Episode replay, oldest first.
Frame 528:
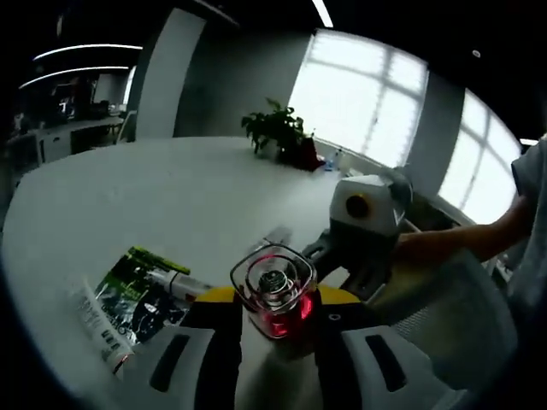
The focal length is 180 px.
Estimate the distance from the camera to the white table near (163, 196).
39.4 cm
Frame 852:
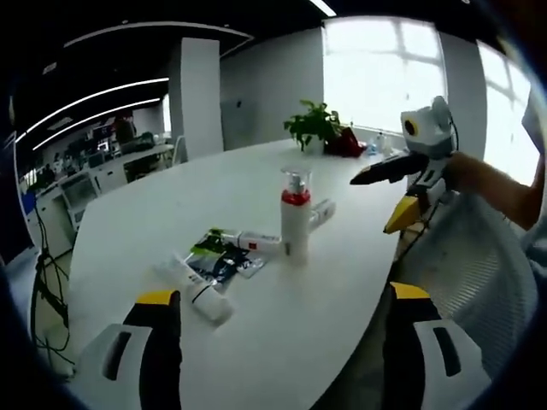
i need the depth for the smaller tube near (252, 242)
32.8 cm
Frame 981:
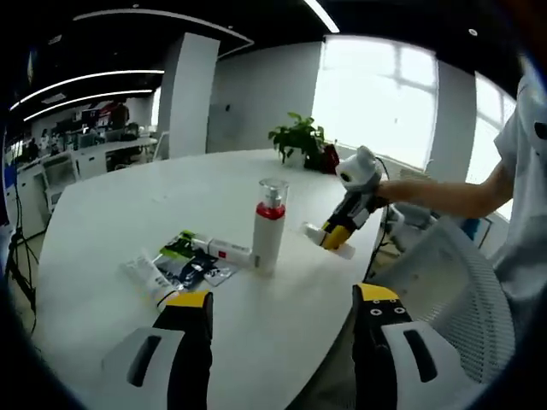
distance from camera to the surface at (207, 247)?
31.6 cm
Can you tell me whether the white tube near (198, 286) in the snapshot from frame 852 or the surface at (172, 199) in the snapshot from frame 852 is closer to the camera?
the white tube near (198, 286) in the snapshot from frame 852
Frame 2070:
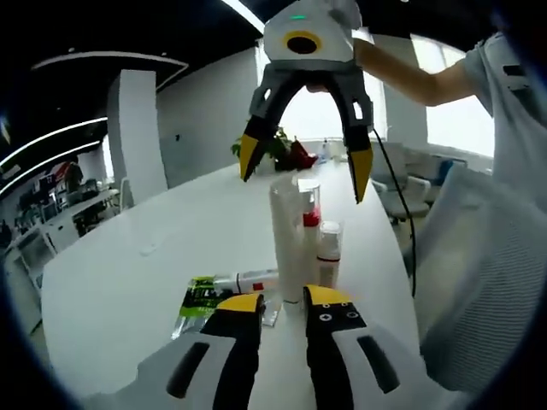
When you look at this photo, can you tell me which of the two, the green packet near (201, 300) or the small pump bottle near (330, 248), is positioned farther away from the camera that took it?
the green packet
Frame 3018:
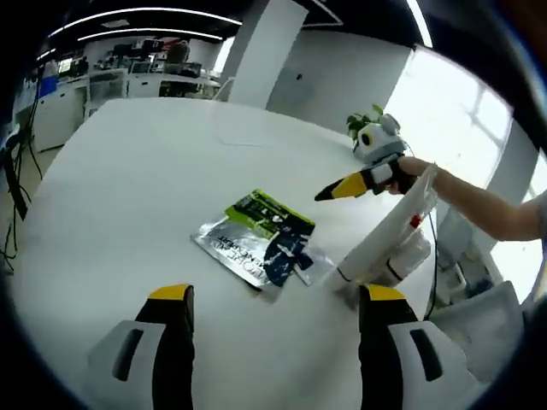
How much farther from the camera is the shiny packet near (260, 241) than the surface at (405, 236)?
7.3 cm
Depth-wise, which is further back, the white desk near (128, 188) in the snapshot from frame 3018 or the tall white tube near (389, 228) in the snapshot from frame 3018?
the white desk
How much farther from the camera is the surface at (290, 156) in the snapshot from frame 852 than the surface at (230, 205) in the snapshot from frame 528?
62.2 cm
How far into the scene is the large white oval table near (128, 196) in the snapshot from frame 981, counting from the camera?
47.9 cm
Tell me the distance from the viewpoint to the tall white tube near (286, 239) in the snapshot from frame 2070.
16.6 cm
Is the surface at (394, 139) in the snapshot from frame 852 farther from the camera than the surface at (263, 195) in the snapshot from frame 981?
yes
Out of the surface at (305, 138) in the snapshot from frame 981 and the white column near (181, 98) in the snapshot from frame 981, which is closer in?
the surface at (305, 138) in the snapshot from frame 981
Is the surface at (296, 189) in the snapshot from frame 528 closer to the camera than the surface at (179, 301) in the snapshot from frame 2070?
no
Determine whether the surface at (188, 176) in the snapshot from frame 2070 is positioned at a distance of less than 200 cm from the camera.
no
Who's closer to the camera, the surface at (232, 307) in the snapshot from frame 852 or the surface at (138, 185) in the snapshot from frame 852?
the surface at (232, 307) in the snapshot from frame 852
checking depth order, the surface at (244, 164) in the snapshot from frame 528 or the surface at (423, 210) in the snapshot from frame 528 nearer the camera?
the surface at (244, 164) in the snapshot from frame 528
